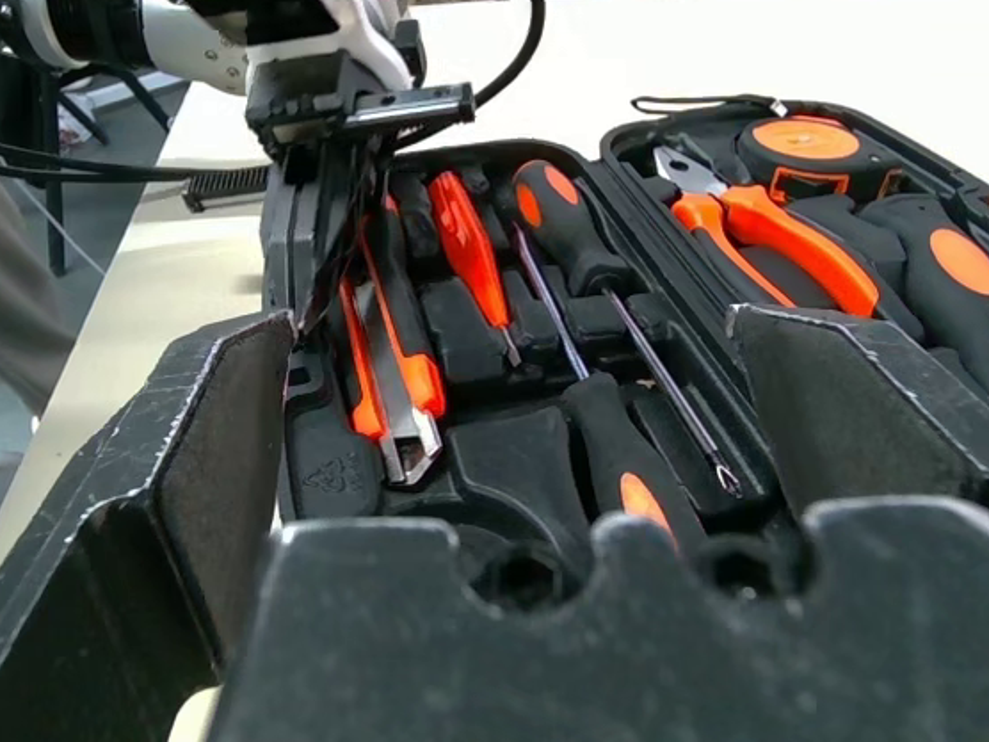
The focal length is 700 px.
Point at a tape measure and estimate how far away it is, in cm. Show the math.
Location: (804, 155)
Opposite edges: (744, 161), (892, 157)
Span in pixels = sqrt((892 - 744)^2 + (161 - 157)^2) = 148 px
Physical span ≈ 6.2 cm
Distance from the camera = focal length * physical span / span in pixels = 700 * 6.2 / 148 = 29.3 cm
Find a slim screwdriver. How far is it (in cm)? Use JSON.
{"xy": [552, 207], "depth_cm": 29.0}
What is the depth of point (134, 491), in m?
0.057
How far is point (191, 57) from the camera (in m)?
0.297
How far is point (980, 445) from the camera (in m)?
0.058
